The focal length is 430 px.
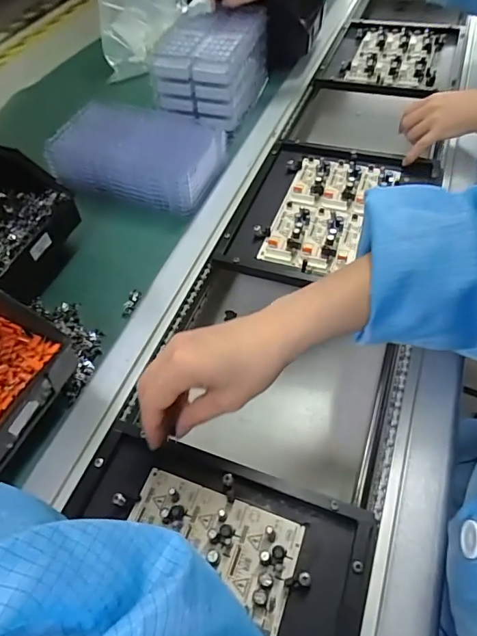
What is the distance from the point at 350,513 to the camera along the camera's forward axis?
0.328 meters

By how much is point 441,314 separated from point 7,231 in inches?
17.57

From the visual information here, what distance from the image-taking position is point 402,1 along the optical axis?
1.099m

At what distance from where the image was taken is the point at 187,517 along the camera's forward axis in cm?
34.5

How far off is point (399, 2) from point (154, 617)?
4.547 ft

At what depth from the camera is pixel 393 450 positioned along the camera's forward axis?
0.364 metres

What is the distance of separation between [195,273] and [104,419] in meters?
0.200

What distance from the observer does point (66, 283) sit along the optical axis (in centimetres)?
49.3

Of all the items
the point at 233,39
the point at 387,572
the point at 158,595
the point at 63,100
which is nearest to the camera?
the point at 158,595

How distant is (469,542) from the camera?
0.805 feet

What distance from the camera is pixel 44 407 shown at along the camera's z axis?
372 millimetres

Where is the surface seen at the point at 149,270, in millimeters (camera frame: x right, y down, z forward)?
(-106, -56, 509)

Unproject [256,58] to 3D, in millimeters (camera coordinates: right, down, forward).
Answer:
(29, -411, 679)

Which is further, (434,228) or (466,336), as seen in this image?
(466,336)

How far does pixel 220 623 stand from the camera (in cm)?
20.1

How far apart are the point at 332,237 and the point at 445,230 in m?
0.200

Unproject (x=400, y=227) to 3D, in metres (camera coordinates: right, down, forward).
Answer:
(0.124, -0.069, 0.327)

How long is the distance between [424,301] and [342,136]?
29.40 inches

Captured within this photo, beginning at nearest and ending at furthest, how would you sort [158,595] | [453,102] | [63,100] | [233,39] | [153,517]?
1. [158,595]
2. [153,517]
3. [453,102]
4. [233,39]
5. [63,100]

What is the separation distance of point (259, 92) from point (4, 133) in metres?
0.433

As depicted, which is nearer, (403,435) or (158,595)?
(158,595)

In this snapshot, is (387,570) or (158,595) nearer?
(158,595)

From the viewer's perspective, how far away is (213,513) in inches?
13.59
